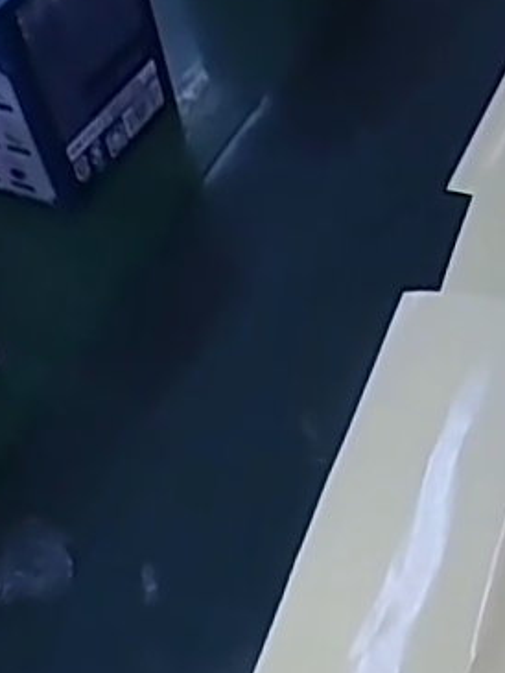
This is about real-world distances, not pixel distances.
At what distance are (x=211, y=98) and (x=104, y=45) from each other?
70mm

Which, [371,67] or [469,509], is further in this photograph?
[371,67]

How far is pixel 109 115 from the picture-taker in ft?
1.475

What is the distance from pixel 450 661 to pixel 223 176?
0.797 feet

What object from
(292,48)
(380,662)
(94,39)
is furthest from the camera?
(292,48)

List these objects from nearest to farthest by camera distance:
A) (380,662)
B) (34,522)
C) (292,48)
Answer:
1. (380,662)
2. (34,522)
3. (292,48)

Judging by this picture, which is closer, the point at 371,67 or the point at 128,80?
the point at 128,80

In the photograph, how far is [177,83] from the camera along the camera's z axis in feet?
1.580

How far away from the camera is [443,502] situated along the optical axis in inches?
11.90

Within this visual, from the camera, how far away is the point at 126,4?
0.440 m

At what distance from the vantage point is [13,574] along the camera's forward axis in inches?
12.65

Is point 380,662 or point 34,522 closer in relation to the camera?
point 380,662

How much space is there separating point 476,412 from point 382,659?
85 mm

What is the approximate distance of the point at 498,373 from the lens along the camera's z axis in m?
0.329

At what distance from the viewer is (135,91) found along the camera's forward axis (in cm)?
45.7

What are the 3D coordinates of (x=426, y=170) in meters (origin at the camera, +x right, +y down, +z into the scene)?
(0.069, -0.064, 0.421)

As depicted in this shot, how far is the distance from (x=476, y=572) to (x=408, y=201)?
0.566 feet

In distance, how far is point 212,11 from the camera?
602 mm

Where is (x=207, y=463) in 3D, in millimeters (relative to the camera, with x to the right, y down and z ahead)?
(-15, 43, 348)

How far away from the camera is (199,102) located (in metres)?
0.489

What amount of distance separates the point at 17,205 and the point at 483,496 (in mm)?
248

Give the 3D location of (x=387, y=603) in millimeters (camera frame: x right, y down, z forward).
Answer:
(38, 76, 288)
